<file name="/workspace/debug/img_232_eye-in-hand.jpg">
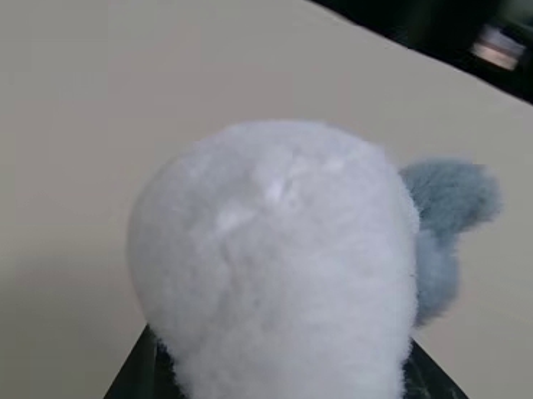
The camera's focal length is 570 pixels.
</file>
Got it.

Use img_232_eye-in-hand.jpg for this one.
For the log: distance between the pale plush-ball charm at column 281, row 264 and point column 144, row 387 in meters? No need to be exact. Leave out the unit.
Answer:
0.02
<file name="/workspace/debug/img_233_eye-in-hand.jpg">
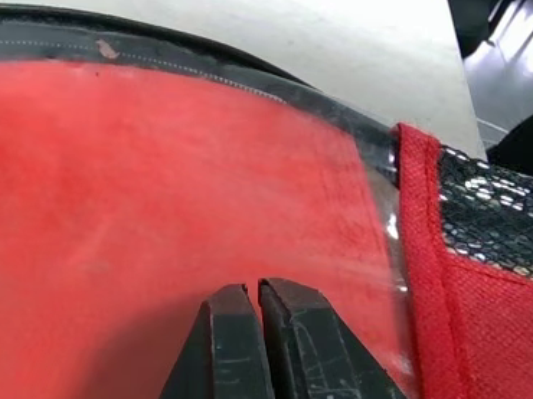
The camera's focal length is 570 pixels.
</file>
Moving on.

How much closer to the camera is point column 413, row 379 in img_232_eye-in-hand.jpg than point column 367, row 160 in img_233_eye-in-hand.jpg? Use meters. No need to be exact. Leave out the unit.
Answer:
0.08
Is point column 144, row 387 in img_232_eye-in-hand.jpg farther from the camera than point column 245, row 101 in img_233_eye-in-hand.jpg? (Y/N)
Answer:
N
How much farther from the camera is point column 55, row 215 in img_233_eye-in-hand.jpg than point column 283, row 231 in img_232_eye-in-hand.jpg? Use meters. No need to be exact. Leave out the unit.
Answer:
0.04
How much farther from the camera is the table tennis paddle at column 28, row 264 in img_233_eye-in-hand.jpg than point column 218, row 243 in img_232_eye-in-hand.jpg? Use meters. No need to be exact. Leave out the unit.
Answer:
0.03
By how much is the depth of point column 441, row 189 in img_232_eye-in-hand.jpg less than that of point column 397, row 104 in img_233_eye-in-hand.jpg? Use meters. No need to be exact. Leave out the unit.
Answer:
0.12
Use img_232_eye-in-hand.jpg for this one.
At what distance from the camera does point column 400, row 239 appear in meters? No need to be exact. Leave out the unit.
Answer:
0.07
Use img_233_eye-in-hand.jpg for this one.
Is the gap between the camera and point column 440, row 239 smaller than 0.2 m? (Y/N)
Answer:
Y
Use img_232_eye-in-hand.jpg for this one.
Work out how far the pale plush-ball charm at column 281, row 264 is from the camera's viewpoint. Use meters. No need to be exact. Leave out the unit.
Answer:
0.06
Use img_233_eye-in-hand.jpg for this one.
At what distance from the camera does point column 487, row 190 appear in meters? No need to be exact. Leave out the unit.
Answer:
0.15
